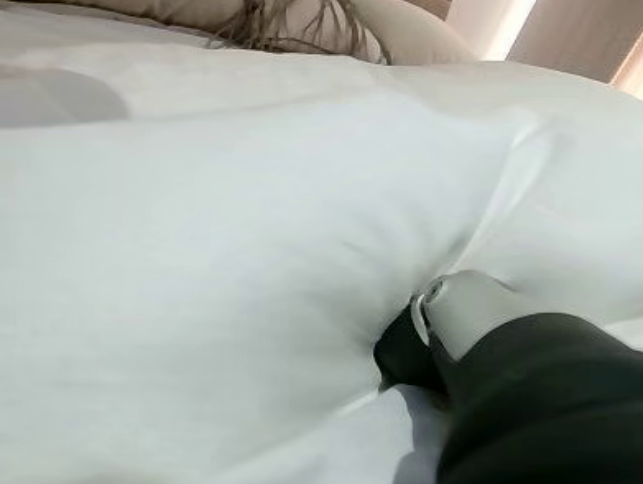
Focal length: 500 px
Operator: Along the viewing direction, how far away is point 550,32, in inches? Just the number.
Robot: 92.6
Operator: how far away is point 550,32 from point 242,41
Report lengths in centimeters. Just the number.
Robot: 186.3
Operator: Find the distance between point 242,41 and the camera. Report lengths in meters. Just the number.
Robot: 0.982
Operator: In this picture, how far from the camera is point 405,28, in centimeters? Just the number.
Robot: 133.1
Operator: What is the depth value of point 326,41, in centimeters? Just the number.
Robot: 108.0
